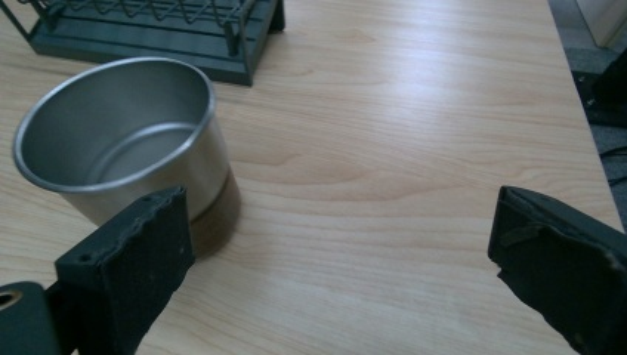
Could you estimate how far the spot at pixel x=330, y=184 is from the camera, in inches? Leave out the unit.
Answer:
8.2
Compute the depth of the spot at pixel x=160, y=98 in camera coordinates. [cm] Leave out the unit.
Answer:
16.8
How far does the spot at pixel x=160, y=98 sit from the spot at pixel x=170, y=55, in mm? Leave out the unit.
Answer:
135
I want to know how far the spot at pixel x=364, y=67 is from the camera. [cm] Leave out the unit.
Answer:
28.4
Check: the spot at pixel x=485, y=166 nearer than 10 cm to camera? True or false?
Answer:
False.
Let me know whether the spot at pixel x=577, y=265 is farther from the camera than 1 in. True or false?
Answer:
True.
